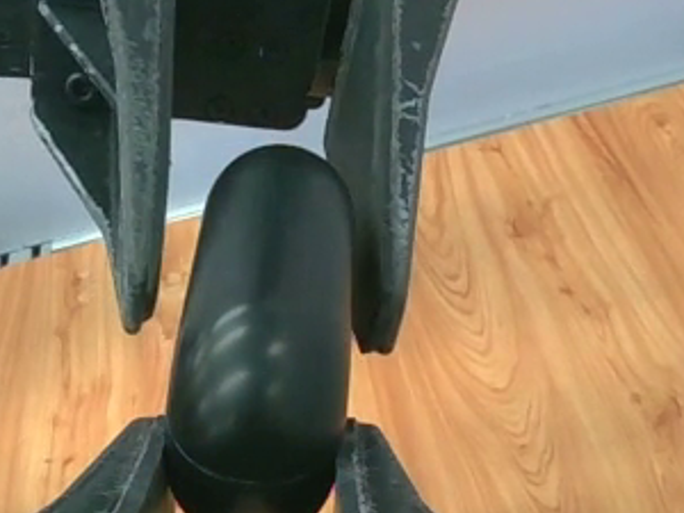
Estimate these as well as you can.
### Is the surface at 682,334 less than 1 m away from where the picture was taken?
yes

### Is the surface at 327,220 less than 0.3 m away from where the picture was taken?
yes

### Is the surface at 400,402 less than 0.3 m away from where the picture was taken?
no

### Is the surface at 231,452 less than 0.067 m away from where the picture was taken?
no

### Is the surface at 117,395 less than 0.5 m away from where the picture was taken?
no

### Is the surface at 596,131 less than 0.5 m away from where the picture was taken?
no

